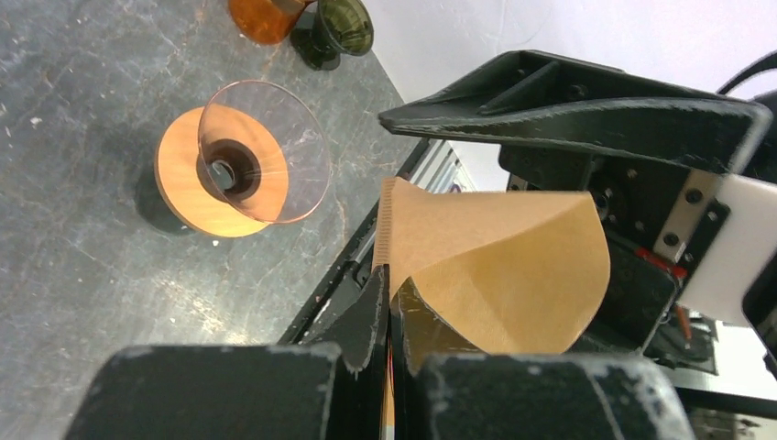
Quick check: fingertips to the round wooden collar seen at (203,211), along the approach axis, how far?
6 in
